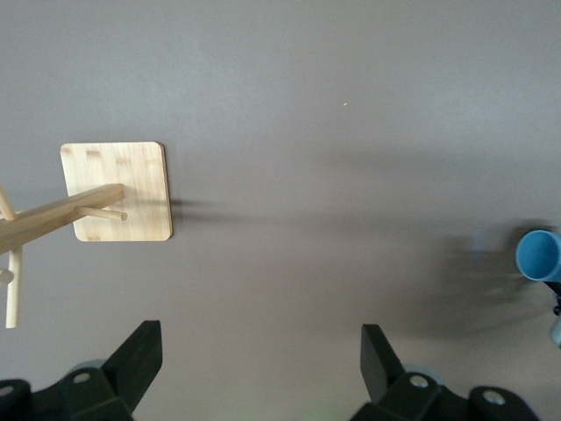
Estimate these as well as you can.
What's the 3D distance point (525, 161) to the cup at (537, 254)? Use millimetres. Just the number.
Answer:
148
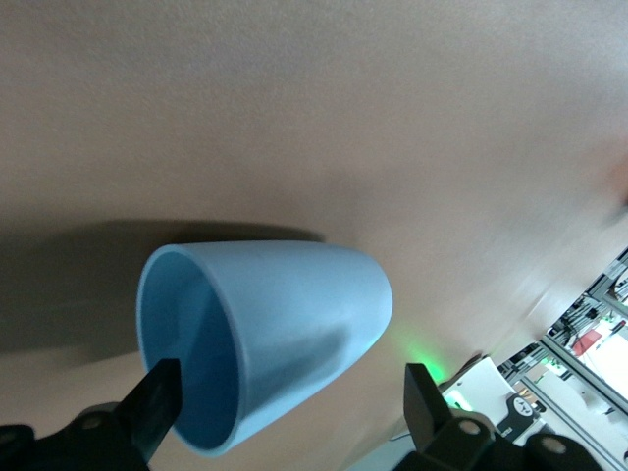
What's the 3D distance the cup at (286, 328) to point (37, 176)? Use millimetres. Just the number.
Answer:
91
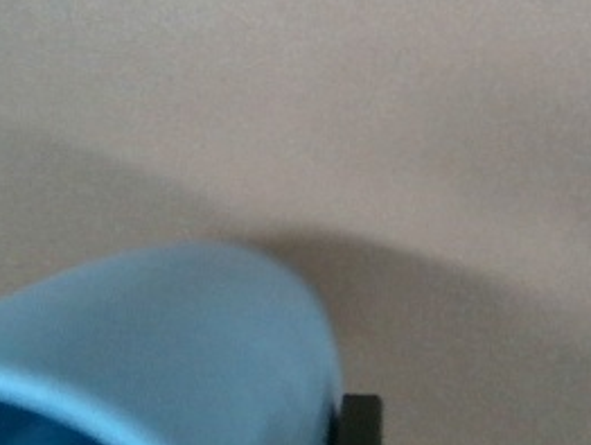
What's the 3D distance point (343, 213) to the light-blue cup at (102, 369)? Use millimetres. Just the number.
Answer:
116
